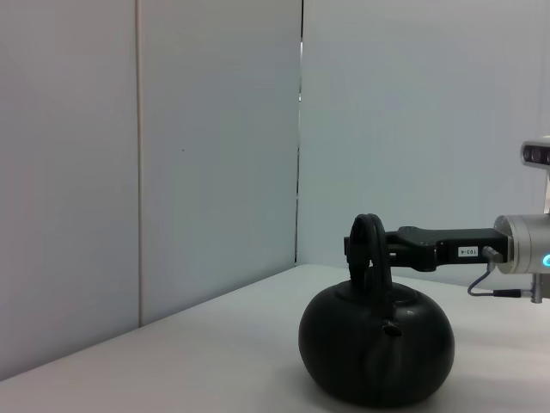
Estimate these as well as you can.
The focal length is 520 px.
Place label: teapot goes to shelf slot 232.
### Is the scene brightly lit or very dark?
Brightly lit

### How far is pixel (x=277, y=338) from where the picture was taken?
Close to 587 mm.

### Of pixel (x=172, y=356) and the teapot at (x=377, y=344), which sits deeper in the scene?
Pixel (x=172, y=356) is farther.

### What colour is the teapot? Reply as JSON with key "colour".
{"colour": "black"}

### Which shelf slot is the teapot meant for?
The teapot is meant for shelf slot 232.

### Estimate how far from the lens pixel (x=299, y=125) is.
Somewhere near 943 mm.

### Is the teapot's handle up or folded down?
Up

